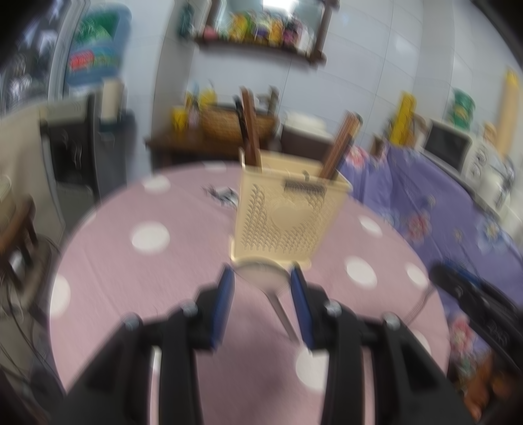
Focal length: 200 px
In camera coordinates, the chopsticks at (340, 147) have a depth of 27 cm.
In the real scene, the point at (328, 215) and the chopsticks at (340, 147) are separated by 11 cm, point to point.
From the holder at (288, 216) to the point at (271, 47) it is 108 cm.
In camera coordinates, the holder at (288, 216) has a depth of 25 cm.
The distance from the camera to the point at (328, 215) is 26 cm.
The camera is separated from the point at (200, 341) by 6 cm.
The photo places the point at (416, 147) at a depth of 85 cm.
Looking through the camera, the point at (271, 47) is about 79 cm away.
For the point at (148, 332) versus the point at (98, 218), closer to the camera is the point at (148, 332).
